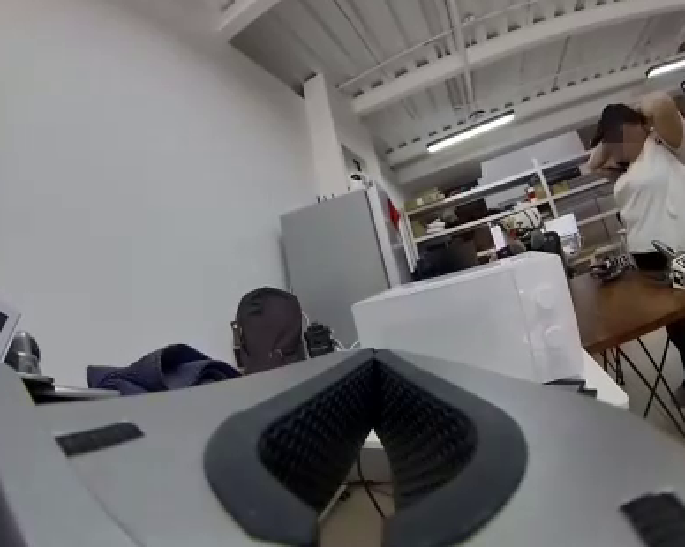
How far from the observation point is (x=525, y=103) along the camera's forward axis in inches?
110.12

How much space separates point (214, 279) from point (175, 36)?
1310mm

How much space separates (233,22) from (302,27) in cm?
57.3

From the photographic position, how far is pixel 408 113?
2.882 meters

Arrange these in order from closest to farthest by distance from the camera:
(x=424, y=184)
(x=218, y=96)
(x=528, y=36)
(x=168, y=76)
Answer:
(x=168, y=76) → (x=218, y=96) → (x=528, y=36) → (x=424, y=184)

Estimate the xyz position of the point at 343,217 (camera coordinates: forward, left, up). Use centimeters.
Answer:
(127.0, -0.2, 26.6)

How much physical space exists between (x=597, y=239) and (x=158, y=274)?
5.779 m

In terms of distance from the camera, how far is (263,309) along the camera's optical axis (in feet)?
3.127

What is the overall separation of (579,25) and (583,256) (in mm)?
2255

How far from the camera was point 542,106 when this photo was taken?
2688 mm

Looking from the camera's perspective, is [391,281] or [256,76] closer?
[391,281]

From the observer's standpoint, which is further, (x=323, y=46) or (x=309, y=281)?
(x=323, y=46)

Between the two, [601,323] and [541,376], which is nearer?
[541,376]

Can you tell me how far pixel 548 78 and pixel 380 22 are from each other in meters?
2.587

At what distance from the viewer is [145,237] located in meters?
0.895

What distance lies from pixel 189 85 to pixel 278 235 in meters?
0.950

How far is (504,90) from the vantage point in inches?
99.18

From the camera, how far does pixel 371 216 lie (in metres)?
1.224

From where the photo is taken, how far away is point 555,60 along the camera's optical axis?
75.07 inches

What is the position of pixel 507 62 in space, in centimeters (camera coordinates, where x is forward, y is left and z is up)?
(198.6, -180.7, 225.8)

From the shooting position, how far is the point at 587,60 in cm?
183.4

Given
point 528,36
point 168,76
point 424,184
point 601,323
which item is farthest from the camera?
point 424,184

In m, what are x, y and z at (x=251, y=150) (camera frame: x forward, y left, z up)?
(1.432, 0.555, 0.699)
